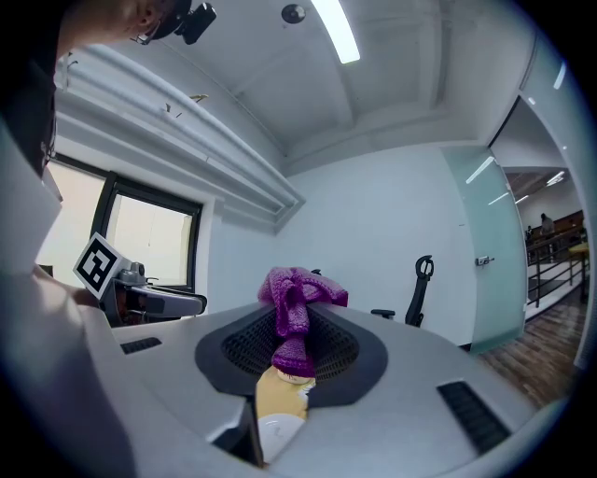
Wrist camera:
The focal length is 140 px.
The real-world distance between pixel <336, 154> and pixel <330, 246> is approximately 1.38 m.
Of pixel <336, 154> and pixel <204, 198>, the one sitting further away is pixel <336, 154>.
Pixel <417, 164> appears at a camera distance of 1.26 m.
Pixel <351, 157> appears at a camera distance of 1.78 m.
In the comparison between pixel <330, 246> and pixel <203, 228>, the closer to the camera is pixel <203, 228>.
